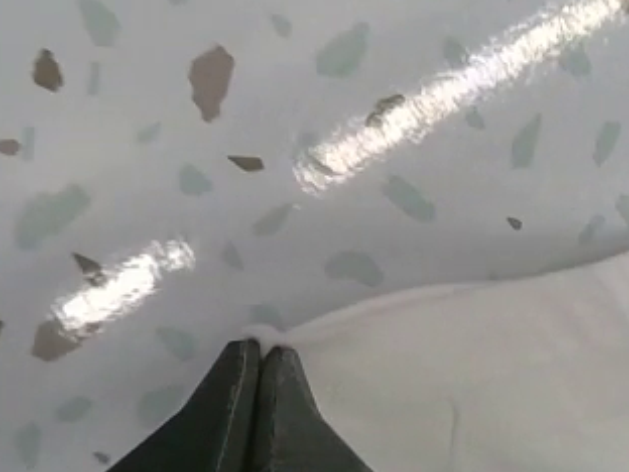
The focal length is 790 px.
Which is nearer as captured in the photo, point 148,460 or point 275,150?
point 148,460

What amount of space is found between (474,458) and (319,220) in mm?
90

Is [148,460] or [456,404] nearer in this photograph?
[148,460]

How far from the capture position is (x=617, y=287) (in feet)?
0.822

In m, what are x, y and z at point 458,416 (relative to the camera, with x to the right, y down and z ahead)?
(0.045, 0.057, 0.248)

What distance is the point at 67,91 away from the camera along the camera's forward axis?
235mm

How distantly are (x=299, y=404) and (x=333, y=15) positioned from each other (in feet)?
0.526

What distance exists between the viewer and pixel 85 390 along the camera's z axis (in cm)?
23.8

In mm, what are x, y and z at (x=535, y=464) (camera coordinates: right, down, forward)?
(69, 72, 248)

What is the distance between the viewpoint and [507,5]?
0.246 meters

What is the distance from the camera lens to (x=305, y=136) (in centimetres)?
24.2

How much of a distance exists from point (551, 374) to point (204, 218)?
4.68 inches

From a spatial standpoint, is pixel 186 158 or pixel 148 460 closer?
pixel 148 460

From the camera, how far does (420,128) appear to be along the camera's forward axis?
24.5 cm

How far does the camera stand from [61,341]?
0.778 ft

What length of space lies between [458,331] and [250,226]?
7.3cm

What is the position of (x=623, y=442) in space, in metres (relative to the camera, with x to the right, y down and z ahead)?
(0.098, 0.065, 0.248)

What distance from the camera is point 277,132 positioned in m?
0.241

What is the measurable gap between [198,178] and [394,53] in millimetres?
72

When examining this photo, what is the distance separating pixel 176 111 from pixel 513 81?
0.105 m

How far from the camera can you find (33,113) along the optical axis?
0.234 meters
